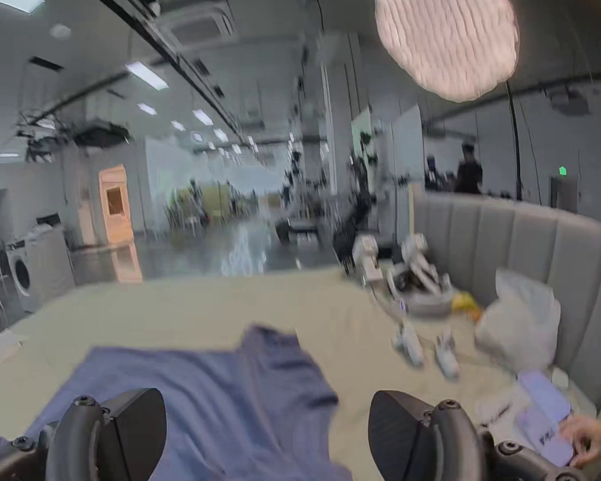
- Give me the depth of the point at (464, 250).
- 0.8 metres or so.
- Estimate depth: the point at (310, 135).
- Approximately 7.5 metres.
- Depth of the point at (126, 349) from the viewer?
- Its depth is about 0.5 metres.
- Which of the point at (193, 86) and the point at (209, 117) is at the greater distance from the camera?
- I think the point at (209, 117).
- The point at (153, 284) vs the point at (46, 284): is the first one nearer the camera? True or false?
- True
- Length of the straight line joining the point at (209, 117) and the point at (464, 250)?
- About 7.9 metres, straight-line.
